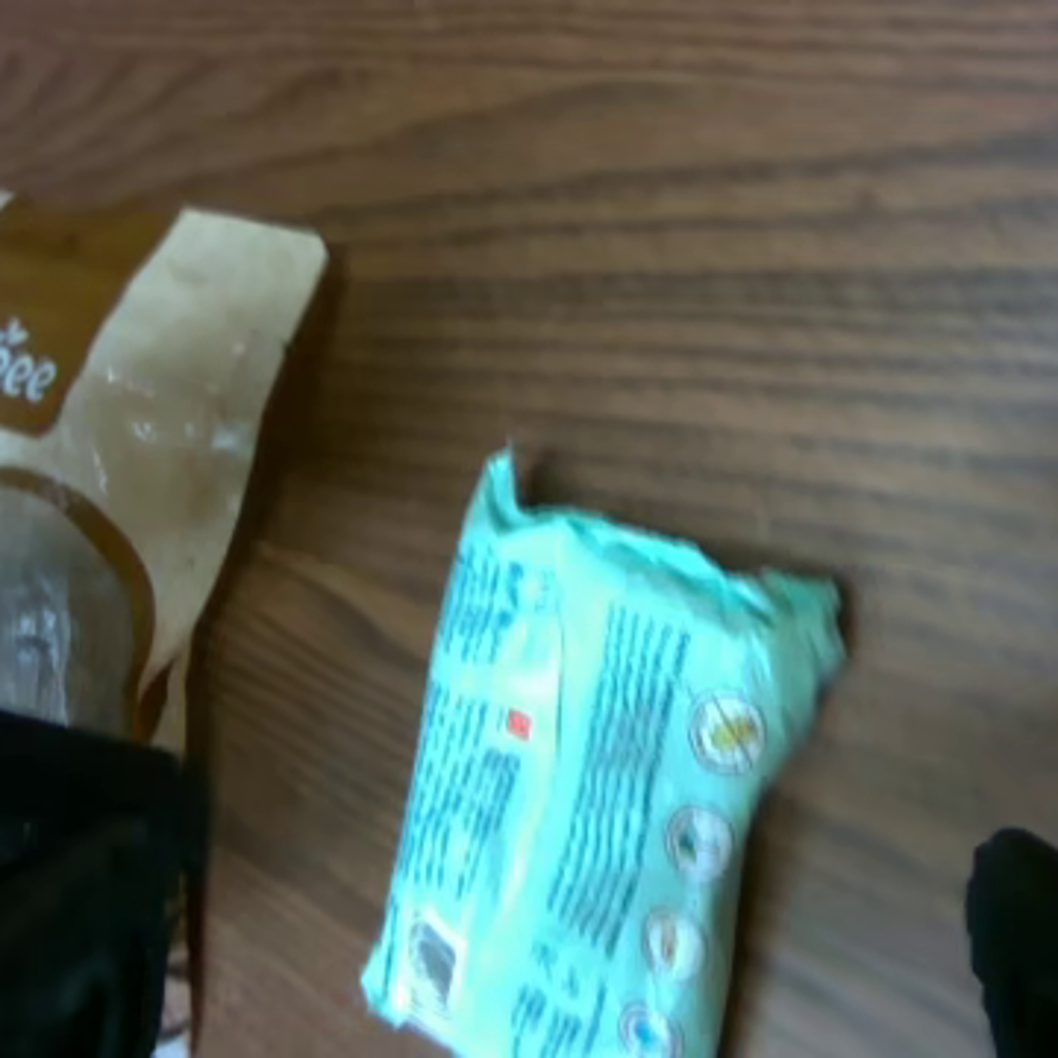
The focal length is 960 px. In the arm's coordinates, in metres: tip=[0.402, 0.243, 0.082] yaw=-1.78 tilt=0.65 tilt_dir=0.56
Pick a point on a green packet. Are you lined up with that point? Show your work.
Green packet: pixel (639, 662)
Going straight down, the gripper lands at: (785, 750)
Error right in the picture ≈ -0.023 m
Error up in the picture ≈ 0.013 m
Picture right, in the arm's axes = (cos(yaw), sin(yaw)) = (cos(-1.78), sin(-1.78)) = (-0.208, -0.978)
Picture up, in the arm's axes = (-sin(yaw), cos(yaw)) = (0.978, -0.208)
Move = error right · picture right + error up · picture up = -0.023 · (-0.208, -0.978) + 0.013 · (0.978, -0.208) = (0.017, 0.020) m
Target = tip + move = (0.402, 0.243) + (0.017, 0.020) = (0.419, 0.263) m
Length of the move = √(0.017² + 0.020²) = 0.026 m
Lined up (within 0.02 m)? 0.026 ≥ 0.02, so no
